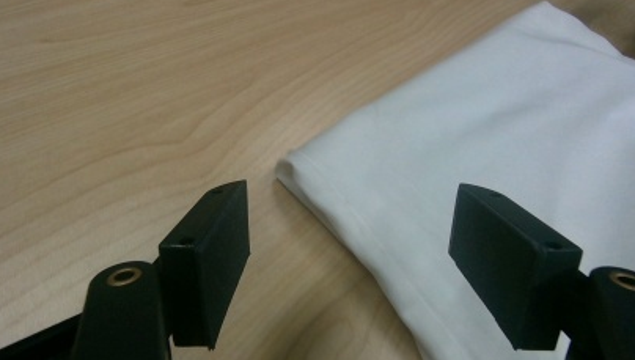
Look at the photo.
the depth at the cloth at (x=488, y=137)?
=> 19.4 cm
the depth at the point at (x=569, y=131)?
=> 21.4 cm
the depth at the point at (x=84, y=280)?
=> 13.0 cm
